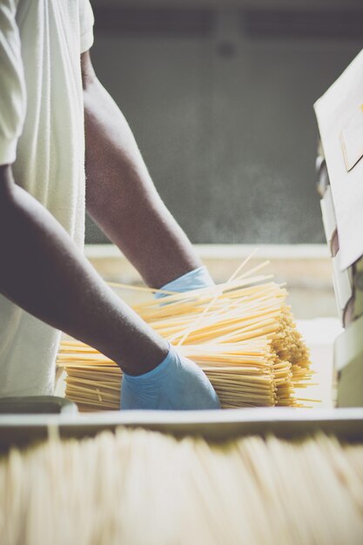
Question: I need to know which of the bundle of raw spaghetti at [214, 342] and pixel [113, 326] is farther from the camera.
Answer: The bundle of raw spaghetti at [214, 342].

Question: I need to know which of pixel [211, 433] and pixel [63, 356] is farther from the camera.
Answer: Pixel [63, 356].

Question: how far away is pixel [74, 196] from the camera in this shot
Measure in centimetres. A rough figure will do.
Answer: Approximately 88 centimeters.

